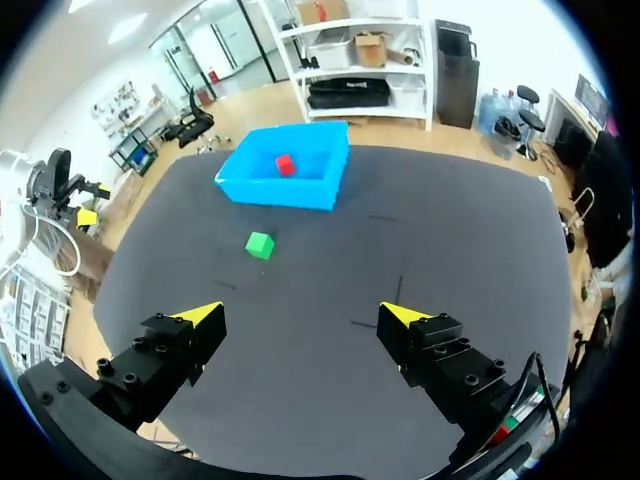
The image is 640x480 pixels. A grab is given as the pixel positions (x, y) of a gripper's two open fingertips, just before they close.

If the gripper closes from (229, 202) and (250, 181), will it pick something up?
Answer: Yes

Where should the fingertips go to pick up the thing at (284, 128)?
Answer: [[320, 171], [351, 171]]

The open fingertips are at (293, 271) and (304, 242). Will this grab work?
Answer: No

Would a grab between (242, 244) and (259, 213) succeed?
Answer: No

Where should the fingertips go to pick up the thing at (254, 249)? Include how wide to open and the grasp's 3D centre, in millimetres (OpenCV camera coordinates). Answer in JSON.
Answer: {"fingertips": [[243, 245], [284, 250]], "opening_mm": 79, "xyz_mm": [-73, 24, 337]}

